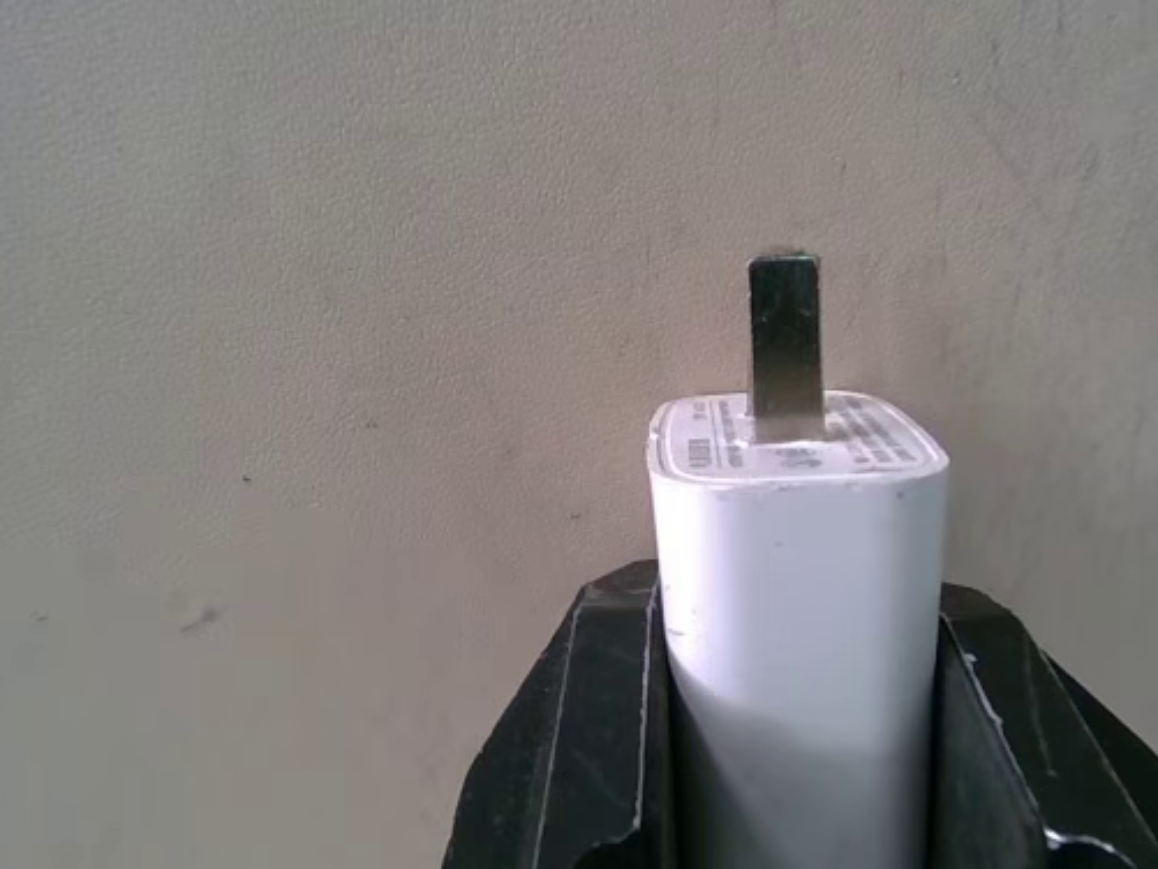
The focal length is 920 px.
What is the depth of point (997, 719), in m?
0.067
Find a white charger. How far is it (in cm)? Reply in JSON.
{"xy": [798, 493], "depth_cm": 6.7}
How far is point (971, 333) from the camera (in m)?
0.103
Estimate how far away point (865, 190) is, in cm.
9.8
